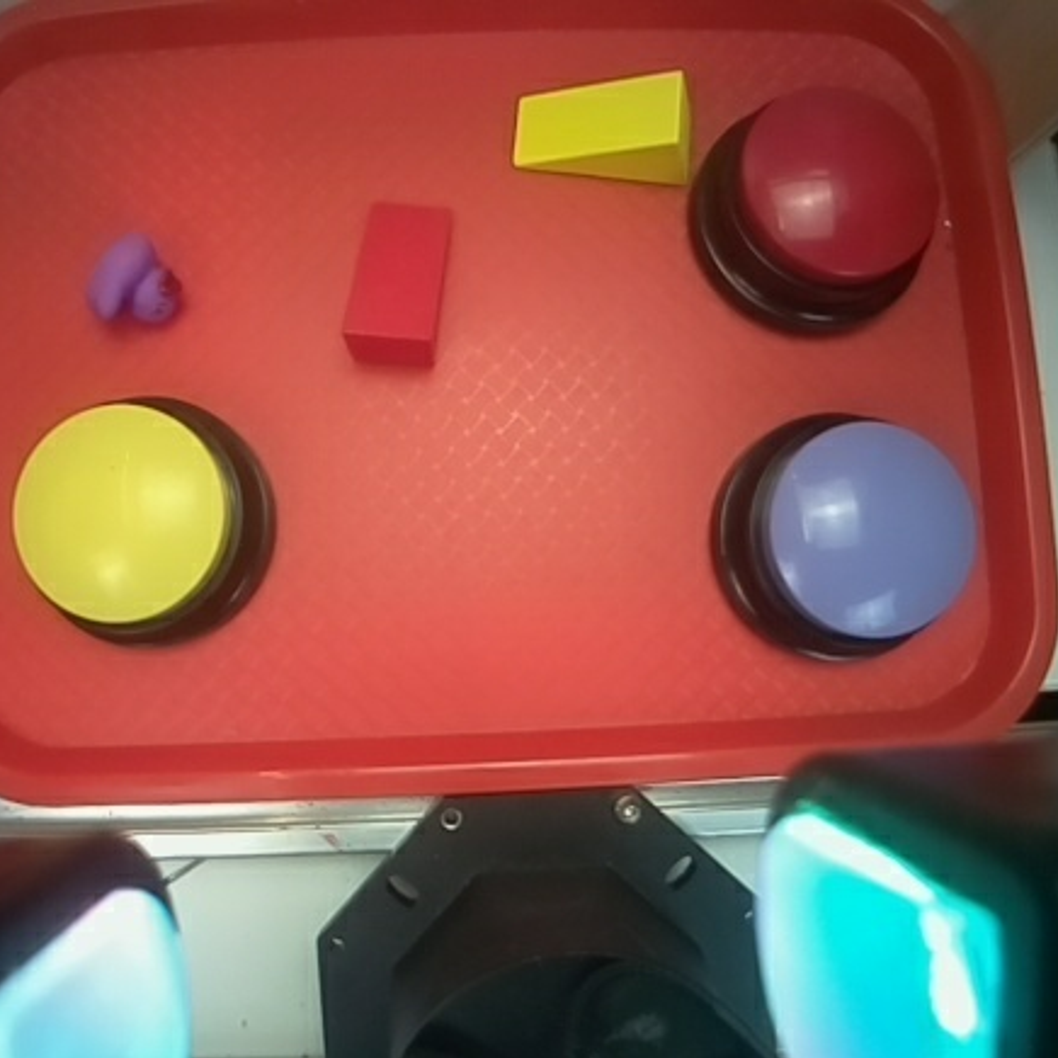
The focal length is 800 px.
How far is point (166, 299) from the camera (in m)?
0.283
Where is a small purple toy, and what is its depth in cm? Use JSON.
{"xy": [134, 282], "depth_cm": 27.9}
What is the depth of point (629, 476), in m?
0.295
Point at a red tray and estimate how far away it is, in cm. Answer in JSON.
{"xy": [476, 704], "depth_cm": 29.2}
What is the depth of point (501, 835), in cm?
27.8
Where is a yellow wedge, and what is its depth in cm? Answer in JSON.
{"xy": [607, 127], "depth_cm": 28.2}
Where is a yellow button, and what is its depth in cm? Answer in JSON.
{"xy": [129, 520], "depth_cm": 26.4}
